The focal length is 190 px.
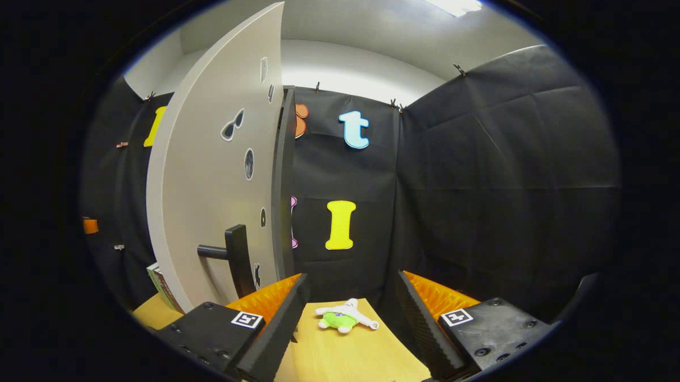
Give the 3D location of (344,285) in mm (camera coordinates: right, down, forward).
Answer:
(20, 653, 987)

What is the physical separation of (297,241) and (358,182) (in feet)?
1.589

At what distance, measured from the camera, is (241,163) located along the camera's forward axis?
0.643 ft

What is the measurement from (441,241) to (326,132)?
0.843m

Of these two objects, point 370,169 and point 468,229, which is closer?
point 468,229

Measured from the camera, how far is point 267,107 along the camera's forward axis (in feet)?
0.897

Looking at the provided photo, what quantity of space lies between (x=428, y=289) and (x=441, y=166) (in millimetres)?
789

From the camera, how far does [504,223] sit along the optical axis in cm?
41.8

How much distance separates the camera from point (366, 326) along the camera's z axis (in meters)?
0.535

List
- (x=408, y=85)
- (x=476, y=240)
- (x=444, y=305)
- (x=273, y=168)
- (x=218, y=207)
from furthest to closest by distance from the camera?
(x=408, y=85), (x=476, y=240), (x=273, y=168), (x=218, y=207), (x=444, y=305)

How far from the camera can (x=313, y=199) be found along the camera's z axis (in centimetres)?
91.8

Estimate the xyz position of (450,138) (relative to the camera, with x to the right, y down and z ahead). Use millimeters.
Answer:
(491, -269, 685)

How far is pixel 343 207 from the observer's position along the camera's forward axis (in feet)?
3.212

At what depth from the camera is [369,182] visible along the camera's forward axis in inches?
40.52

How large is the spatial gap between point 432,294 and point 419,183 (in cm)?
87.7

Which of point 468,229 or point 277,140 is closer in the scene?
point 277,140

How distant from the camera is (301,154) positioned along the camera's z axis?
88.9cm

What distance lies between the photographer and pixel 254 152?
243 millimetres

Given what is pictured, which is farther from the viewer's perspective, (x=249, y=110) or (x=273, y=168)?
(x=273, y=168)

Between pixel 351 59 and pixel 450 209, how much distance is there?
4.339 ft

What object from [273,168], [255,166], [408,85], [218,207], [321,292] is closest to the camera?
[218,207]

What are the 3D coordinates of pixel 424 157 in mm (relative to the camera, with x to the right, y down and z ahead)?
(432, -200, 859)

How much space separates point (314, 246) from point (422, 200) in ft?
2.035
